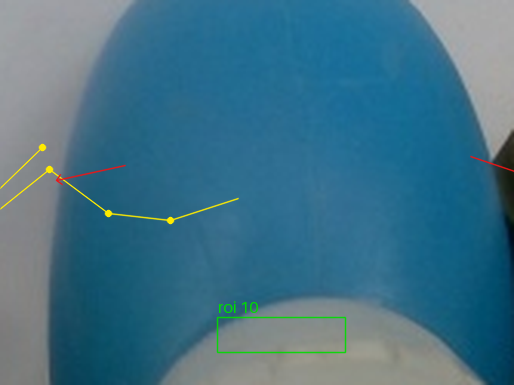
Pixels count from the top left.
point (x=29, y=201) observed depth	22.4cm
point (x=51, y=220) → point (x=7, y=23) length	6.8cm
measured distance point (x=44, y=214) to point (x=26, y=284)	2.7cm
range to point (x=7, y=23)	21.1cm
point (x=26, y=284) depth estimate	23.0cm
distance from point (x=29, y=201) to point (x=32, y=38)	5.6cm
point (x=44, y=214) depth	22.6cm
